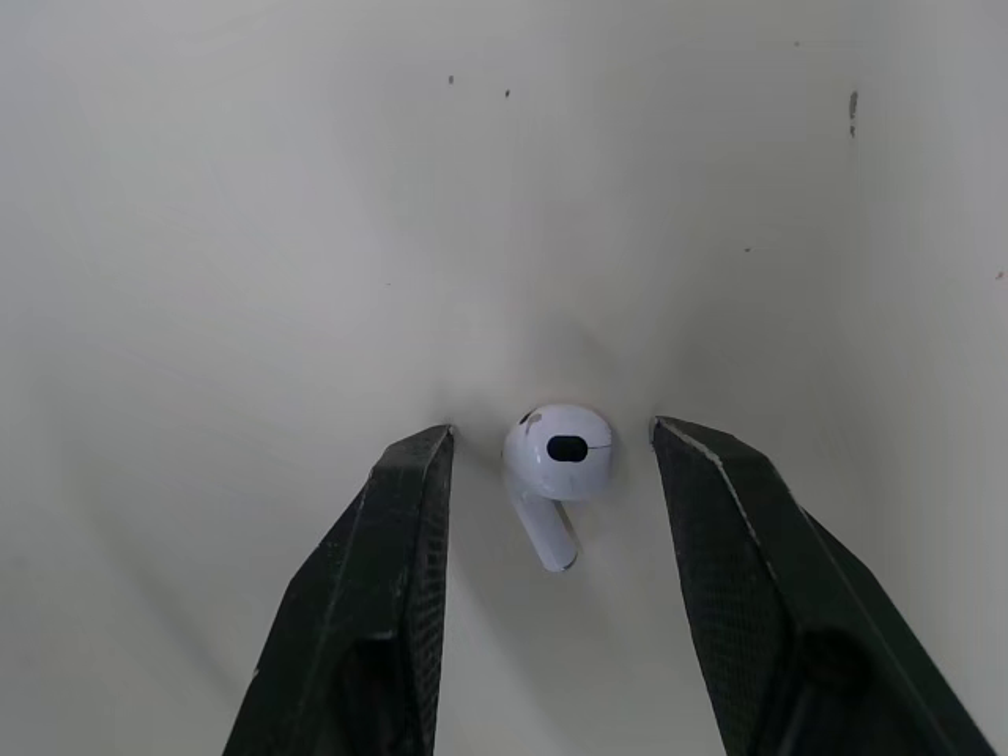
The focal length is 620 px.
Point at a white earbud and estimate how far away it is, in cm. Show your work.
Pixel: (558, 452)
Opposite edges: (507, 488), (604, 488)
Size in the image = 604 - 507 = 97 px
Real size ~ 1.6 cm
Distance = focal length * real size / size in the image = 620 * 1.6 / 97 = 10.2 cm
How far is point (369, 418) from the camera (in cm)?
10.3
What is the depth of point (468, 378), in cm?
10.0
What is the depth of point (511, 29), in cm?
8.3
